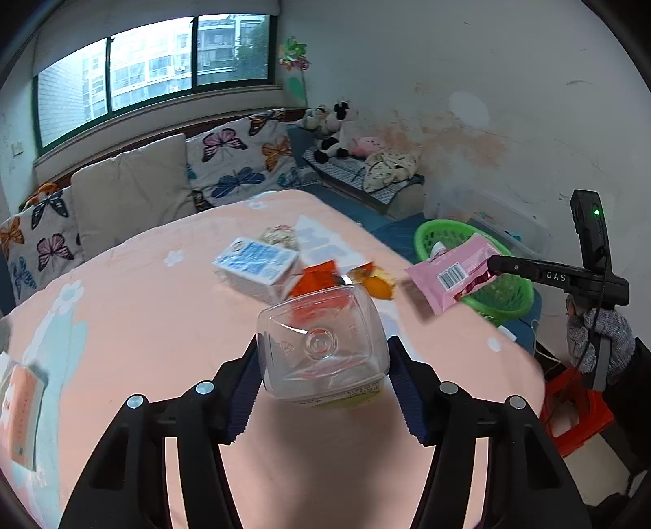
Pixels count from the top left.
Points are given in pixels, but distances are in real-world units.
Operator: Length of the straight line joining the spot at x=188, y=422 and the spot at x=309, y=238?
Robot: Roughly 15.7 inches
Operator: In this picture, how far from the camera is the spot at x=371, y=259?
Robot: Roughly 15.6 inches
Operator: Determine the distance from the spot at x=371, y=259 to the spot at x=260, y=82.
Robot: Roughly 81.5 inches
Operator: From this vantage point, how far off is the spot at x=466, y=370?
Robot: Roughly 9.8 inches
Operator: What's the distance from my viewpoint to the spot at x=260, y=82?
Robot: Roughly 61.9 inches
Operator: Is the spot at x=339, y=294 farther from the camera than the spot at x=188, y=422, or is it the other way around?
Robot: The spot at x=339, y=294
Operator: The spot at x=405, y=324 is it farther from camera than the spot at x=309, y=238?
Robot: No
